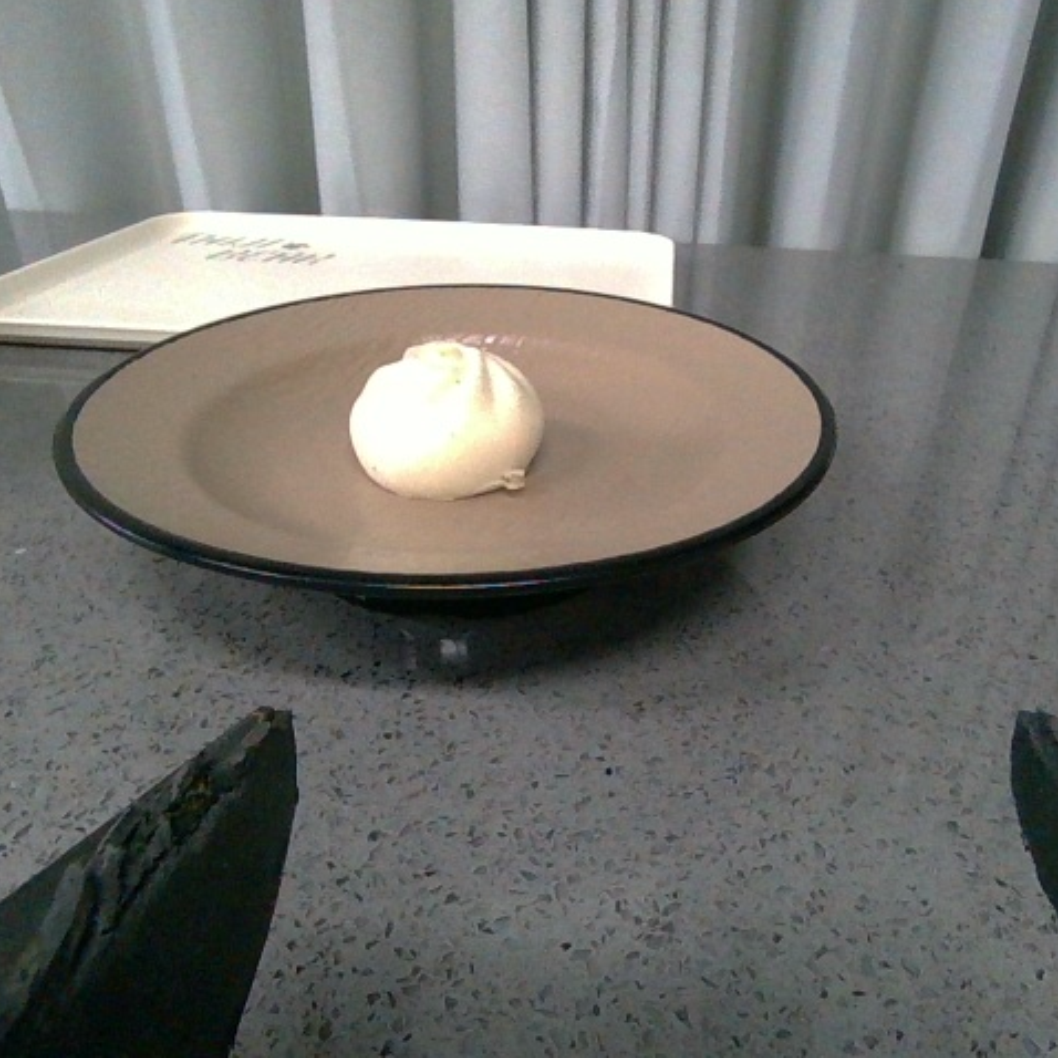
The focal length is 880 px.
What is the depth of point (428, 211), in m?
0.72
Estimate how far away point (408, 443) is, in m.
0.25
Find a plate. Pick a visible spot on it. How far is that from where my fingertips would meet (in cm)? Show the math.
Where the fingertips would meet: at (632, 735), depth ~ 10.0 cm
Plate: at (687, 437), depth ~ 28.7 cm
Ahead = object depth - fingertip depth = 28.7 - 10.0 = 18.7 cm
Right of the fingertips ~ 3.2 cm
Down from the fingertips ~ -5.5 cm
Distance = sqrt(ahead**2 + right**2 + down**2) = sqrt(18.7**2 + 3.2**2 + (-5.5)**2) = 19.8 cm
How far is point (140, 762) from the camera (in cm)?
19.9
